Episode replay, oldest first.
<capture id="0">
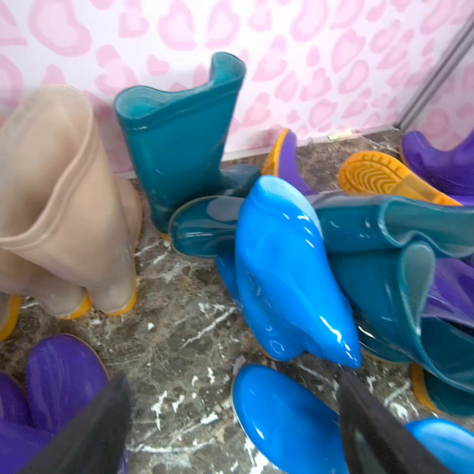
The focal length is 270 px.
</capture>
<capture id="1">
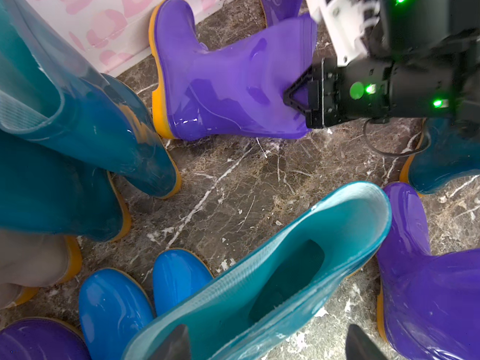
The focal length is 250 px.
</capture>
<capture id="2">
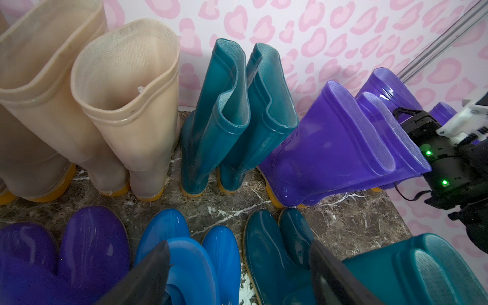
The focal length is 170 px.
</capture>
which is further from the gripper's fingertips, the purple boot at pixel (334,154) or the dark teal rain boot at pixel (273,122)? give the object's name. purple boot
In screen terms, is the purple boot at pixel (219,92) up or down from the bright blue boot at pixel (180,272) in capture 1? up
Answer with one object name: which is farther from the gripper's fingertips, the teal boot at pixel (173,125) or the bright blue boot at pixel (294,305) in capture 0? teal boot
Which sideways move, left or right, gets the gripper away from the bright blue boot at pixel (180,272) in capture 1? right
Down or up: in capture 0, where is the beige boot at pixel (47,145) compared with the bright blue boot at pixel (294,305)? up
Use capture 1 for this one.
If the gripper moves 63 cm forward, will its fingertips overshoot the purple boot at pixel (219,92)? Yes
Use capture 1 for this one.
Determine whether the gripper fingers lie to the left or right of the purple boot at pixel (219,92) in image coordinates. right
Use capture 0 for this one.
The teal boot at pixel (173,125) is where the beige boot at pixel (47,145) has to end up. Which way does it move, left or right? right
